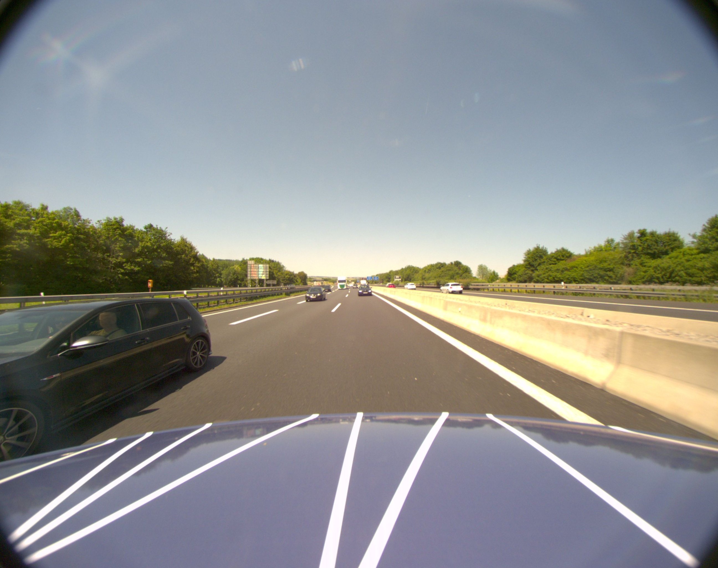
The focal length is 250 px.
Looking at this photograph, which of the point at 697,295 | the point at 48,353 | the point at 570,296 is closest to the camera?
the point at 48,353

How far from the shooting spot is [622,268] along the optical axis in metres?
44.0

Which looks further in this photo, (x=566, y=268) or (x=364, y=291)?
(x=566, y=268)

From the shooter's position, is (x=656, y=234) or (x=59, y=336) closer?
(x=59, y=336)

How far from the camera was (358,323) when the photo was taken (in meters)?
10.5

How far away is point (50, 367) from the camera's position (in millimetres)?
2625

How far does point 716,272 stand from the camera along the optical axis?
107 feet

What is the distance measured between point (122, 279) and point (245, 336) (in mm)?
46429

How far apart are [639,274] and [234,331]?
59506mm

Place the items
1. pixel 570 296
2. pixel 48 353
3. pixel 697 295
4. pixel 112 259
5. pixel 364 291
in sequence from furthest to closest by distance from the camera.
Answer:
pixel 112 259, pixel 364 291, pixel 570 296, pixel 697 295, pixel 48 353

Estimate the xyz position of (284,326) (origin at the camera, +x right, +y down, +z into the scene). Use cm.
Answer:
(-315, 166, 1049)

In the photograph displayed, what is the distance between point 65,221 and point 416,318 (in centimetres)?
4855

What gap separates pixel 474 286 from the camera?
4125 cm

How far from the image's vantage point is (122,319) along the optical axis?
354 cm

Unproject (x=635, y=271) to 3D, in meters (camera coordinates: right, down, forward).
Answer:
(45.72, -2.57, 41.93)

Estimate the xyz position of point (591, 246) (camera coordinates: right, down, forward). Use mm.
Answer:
(53749, -9241, 58640)

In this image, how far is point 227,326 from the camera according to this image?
1117 cm

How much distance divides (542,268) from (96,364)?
7366 cm

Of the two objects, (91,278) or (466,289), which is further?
(91,278)

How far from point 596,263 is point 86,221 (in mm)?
84776

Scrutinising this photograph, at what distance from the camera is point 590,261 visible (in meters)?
49.2

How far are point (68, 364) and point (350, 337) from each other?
5960mm

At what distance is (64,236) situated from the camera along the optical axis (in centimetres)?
3269
